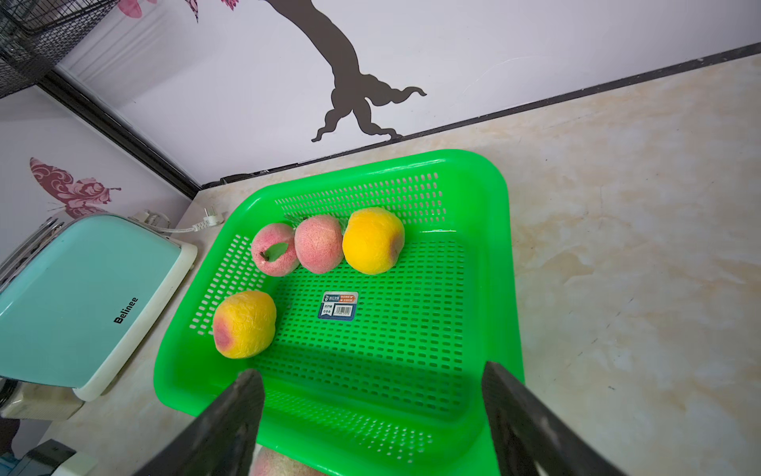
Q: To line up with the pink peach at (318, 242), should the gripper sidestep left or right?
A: Left.
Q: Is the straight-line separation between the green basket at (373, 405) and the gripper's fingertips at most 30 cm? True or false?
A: True.
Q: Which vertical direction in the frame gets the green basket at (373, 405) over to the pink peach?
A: Up.
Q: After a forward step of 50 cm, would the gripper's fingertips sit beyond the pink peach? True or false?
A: True.
